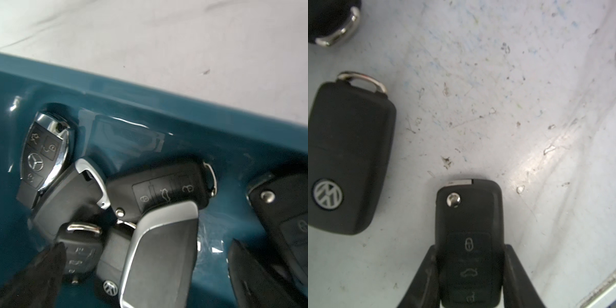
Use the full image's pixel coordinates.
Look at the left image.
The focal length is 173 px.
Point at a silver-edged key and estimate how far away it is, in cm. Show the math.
Position in the image: (161, 253)
Endpoints: (128, 248), (194, 263)
Span in the image = sqrt((194 - 128)**2 + (263 - 248)**2) = 68 px
True span ~ 3.8 cm
Depth = focal length * true span / span in the image = 173 * 3.8 / 68 = 9.7 cm
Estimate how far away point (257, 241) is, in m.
0.11
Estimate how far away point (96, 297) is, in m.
0.14
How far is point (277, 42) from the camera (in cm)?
9.0
